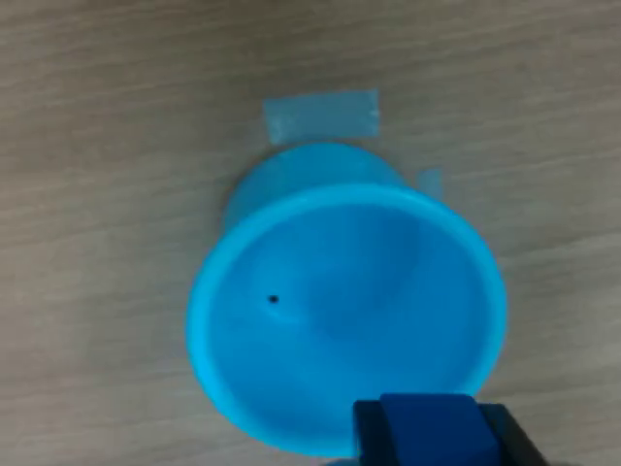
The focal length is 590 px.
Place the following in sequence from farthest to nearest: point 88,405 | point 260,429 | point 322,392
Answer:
point 88,405
point 322,392
point 260,429

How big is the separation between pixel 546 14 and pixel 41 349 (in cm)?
24.8

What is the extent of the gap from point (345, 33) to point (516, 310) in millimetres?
149

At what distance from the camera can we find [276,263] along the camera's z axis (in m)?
0.250

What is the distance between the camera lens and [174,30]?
21.3 cm

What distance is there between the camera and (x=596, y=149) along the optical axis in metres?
0.247

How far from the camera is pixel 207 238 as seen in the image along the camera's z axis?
248 millimetres

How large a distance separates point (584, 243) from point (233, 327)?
6.29 inches

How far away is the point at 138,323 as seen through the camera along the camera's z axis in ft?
0.859

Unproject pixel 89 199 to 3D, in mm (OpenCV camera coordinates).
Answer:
(-87, -14, 236)

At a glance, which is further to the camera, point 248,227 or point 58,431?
point 58,431

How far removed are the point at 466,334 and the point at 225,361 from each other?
0.266 ft

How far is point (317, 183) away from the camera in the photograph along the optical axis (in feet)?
0.559

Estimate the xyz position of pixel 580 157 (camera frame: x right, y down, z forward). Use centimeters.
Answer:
(11.2, -3.2, 24.8)

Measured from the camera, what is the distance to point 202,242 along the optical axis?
248 millimetres

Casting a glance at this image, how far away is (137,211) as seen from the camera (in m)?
0.240

